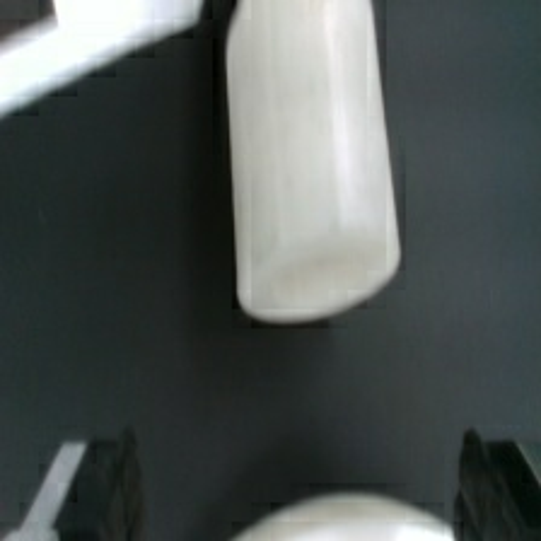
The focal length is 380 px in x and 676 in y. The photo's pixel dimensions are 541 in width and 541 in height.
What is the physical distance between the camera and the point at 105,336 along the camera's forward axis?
0.12m

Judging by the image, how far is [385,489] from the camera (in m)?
0.12

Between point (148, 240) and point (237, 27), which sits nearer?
point (237, 27)

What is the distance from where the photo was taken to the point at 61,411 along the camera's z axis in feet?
0.38

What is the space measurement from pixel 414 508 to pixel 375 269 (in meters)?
0.05

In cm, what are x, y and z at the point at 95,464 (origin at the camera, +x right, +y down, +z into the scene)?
(-3.4, 2.1, 7.2)

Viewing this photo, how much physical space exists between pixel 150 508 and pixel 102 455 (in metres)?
0.05

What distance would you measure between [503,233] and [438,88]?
3.7cm

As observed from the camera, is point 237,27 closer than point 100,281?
Yes

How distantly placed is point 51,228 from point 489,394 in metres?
0.15

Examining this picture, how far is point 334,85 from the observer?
0.09m

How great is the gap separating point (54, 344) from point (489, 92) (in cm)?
15.6

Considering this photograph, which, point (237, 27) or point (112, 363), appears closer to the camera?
point (237, 27)

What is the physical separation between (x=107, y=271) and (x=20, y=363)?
0.03m

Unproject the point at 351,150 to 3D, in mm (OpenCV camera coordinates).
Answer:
(17, -14, 85)

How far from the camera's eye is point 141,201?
0.408ft

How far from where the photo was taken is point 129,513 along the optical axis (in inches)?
2.99

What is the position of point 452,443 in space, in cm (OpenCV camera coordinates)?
(5.9, 3.3, 12.7)

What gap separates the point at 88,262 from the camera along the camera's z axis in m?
0.12

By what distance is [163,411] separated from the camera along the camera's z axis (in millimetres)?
119

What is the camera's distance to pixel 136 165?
0.12 metres
